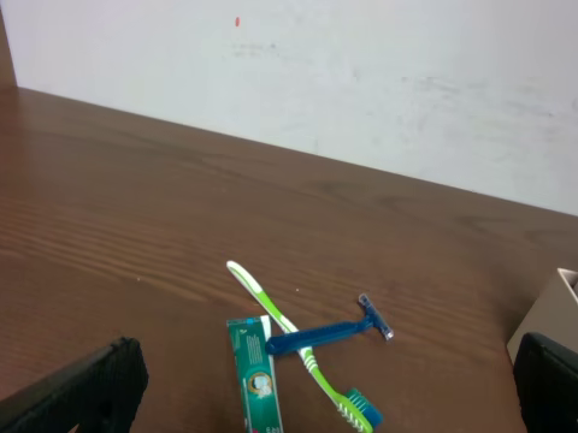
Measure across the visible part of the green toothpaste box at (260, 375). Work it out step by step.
True span ≈ 2.4 cm
Edges: (237, 379), (274, 373)
Apparent span = √((274 − 237)² + (379 − 373)²) = 37 px
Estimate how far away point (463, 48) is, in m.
0.513
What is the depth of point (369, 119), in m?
0.581
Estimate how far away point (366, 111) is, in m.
0.575
